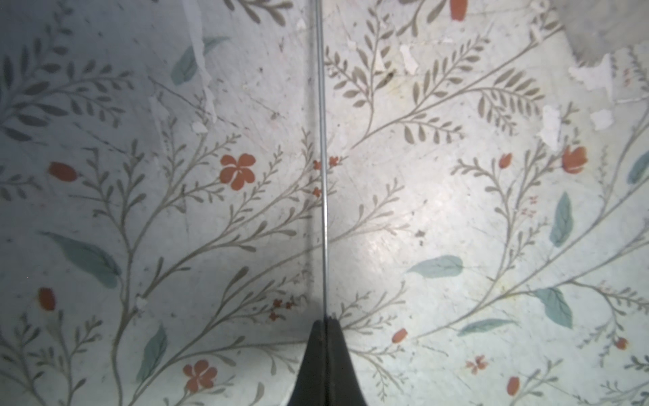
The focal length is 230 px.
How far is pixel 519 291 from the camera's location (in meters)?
0.109

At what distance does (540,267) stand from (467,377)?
0.062 metres

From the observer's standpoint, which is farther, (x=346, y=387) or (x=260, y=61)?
(x=260, y=61)

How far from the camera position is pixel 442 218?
0.099m

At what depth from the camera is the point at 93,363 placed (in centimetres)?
9.7

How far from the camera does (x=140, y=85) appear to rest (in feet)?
0.265

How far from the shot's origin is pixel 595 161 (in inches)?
3.96

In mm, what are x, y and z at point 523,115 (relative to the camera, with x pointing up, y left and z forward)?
(34, -83, 95)

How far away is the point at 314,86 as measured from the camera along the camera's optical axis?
86mm

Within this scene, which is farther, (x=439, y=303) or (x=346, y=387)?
(x=439, y=303)

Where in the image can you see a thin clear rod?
[322, 158]

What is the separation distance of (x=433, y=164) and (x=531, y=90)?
48mm

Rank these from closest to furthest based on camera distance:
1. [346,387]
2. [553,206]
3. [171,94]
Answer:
1. [346,387]
2. [171,94]
3. [553,206]

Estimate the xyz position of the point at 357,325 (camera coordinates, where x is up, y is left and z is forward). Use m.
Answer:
(-0.052, -0.015, 0.105)

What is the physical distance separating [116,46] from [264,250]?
85 mm

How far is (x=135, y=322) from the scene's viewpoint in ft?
0.313

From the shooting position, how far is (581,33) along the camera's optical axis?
0.295ft

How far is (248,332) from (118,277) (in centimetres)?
5.6
